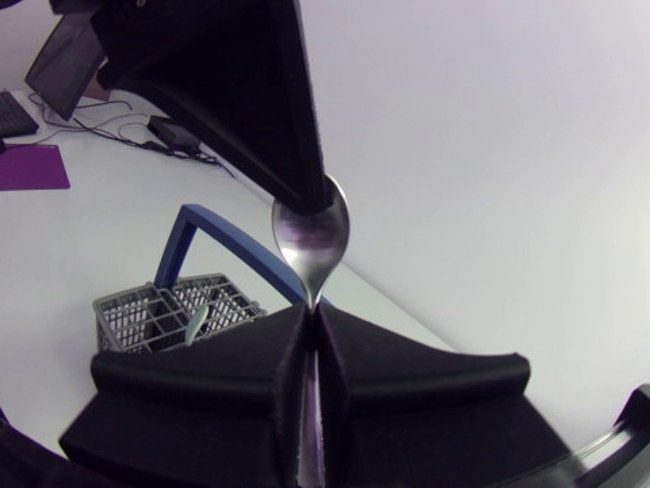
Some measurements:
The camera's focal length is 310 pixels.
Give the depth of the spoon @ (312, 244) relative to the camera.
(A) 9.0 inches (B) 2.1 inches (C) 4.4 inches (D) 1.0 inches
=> C
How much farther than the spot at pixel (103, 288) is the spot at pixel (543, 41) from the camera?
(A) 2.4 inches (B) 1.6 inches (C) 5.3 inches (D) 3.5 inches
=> C
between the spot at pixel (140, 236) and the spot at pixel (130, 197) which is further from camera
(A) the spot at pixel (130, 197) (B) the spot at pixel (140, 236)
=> A
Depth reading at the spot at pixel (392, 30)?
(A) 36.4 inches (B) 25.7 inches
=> B
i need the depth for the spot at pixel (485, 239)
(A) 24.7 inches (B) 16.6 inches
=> A
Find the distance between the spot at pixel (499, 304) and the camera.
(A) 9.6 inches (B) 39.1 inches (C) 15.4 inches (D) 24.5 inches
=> D
